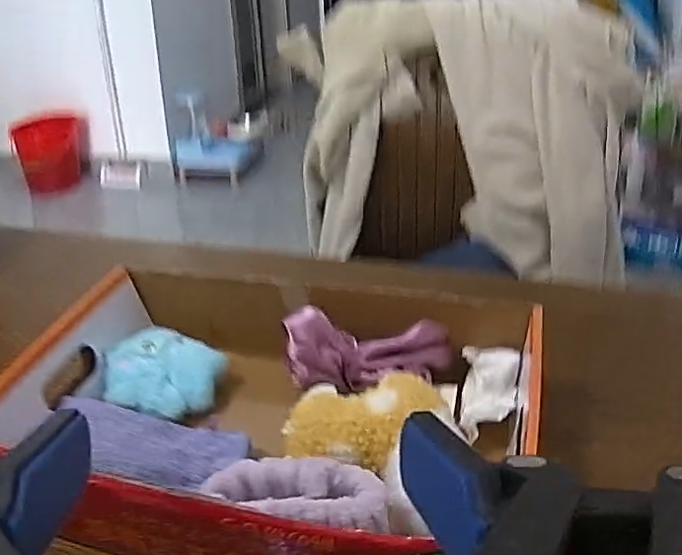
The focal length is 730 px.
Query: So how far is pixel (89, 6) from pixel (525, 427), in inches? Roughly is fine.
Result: 111 in
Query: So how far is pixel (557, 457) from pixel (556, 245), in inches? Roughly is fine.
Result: 26 in
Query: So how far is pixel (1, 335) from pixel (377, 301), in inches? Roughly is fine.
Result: 13 in
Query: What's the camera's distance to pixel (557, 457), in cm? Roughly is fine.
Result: 46 cm
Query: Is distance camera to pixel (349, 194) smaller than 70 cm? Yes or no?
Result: no
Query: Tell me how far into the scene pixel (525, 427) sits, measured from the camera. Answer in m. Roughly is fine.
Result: 0.40 m
